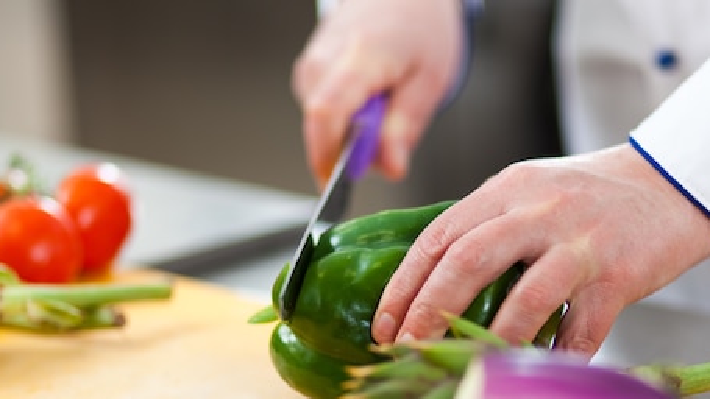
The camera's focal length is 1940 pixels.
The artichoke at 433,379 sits 78.4 cm from the camera.
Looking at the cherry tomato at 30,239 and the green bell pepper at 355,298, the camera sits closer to the green bell pepper.
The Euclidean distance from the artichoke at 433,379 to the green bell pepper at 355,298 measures 13.1 cm.
